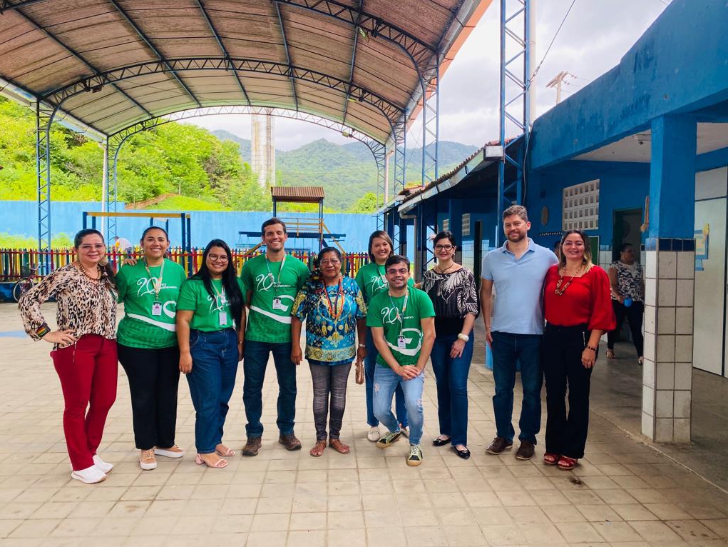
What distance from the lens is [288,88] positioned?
19124 mm

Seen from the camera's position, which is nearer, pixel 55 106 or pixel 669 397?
pixel 669 397

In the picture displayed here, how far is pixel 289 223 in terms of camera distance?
22.1 m

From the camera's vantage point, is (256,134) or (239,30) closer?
(239,30)

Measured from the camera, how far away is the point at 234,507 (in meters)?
3.26

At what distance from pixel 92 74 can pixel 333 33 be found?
24.9 ft

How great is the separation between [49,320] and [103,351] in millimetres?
9378

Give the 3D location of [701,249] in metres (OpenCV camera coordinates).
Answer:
(4.13, -0.29, 6.79)

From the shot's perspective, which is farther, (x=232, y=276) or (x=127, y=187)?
(x=127, y=187)

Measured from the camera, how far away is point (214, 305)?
3724 mm

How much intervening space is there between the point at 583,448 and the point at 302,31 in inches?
496

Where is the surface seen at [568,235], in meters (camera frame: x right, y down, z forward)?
(1.38, -0.26, 3.75)

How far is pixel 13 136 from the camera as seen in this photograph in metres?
34.8

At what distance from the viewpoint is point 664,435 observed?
433 centimetres

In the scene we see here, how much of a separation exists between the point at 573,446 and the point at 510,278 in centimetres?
123

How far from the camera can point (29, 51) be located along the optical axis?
13269mm

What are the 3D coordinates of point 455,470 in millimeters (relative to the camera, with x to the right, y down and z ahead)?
(632, 1349, 3809)

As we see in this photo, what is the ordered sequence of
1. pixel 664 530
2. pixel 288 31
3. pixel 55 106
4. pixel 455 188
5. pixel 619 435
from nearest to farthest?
1. pixel 664 530
2. pixel 619 435
3. pixel 455 188
4. pixel 288 31
5. pixel 55 106

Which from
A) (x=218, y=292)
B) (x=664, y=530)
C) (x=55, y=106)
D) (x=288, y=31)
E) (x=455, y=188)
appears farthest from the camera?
(x=55, y=106)

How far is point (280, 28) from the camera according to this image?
13.7 m

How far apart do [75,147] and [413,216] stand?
30.8m

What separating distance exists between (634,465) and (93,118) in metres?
20.4

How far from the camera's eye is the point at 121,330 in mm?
3698
